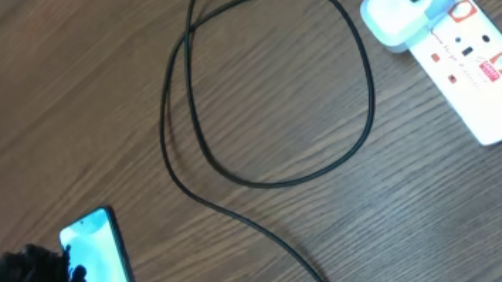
Query: Find the left/right offset of the white adapter at (440, 27) relative to the tips of the gripper. Give it in mm.
Result: From here, 119 millimetres right.
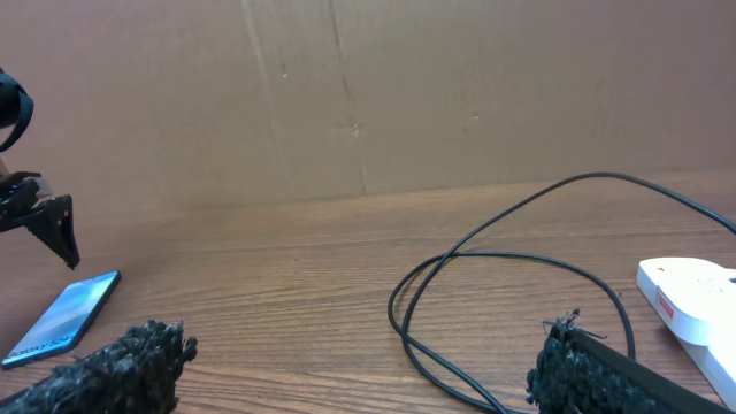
Query: Find the left/right offset of the white adapter relative to the tips of the gripper. Give it in mm.
Result: From here, 240 millimetres right.
